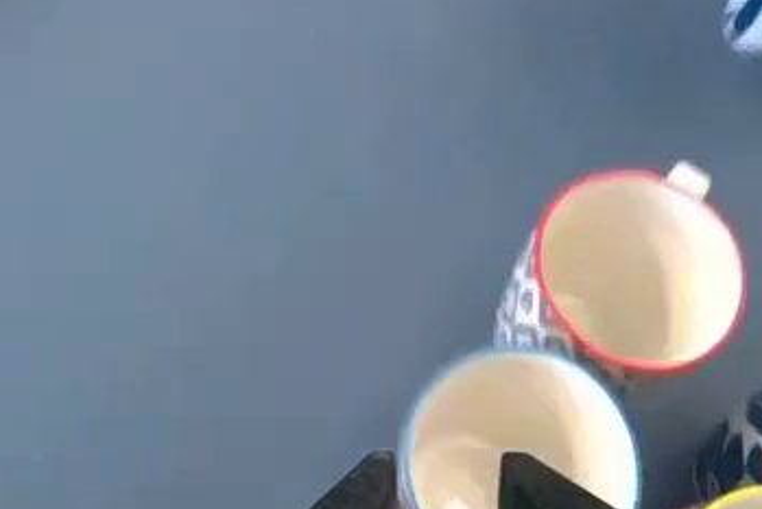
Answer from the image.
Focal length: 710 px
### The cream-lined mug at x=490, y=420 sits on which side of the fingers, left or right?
right

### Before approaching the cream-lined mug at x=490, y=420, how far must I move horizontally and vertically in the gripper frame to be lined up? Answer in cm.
2.9 centimetres to the right, 6.0 centimetres down

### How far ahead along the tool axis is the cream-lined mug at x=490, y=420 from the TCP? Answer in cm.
about 15.2 centimetres

